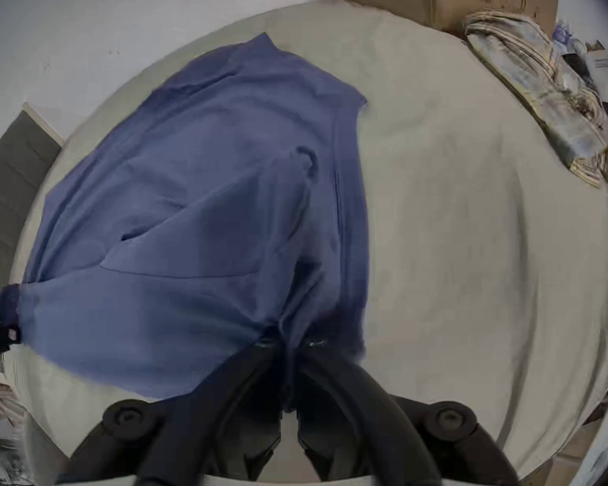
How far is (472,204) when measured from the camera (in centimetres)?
11.8

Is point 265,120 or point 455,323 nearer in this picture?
point 455,323

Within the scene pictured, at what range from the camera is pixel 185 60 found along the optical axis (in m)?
0.406

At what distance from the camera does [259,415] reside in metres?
0.068

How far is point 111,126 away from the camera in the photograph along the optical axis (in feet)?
1.109

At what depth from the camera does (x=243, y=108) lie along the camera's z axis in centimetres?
19.3

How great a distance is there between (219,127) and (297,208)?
0.462 ft

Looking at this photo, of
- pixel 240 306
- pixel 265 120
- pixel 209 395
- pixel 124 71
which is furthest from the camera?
pixel 124 71

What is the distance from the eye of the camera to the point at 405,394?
0.089 meters

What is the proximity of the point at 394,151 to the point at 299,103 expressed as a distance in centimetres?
9.9

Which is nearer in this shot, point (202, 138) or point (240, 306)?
point (240, 306)

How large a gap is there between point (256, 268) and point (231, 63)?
275 millimetres

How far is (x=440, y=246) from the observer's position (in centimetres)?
11.4

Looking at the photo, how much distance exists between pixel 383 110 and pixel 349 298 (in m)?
0.157

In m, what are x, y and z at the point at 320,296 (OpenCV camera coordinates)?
(0.009, 0.028, 0.115)

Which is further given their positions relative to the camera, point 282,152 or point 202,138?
point 202,138

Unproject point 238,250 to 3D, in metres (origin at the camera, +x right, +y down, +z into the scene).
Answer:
(-0.041, 0.005, 0.136)

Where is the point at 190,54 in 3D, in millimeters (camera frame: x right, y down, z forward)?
(-310, -526, 421)

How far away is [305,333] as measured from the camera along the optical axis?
0.107 m

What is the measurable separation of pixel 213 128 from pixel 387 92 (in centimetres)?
17.9

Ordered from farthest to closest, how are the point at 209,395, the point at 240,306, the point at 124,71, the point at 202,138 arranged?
the point at 124,71 → the point at 202,138 → the point at 240,306 → the point at 209,395

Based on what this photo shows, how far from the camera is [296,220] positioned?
0.430 ft

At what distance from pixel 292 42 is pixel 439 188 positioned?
1.152 ft
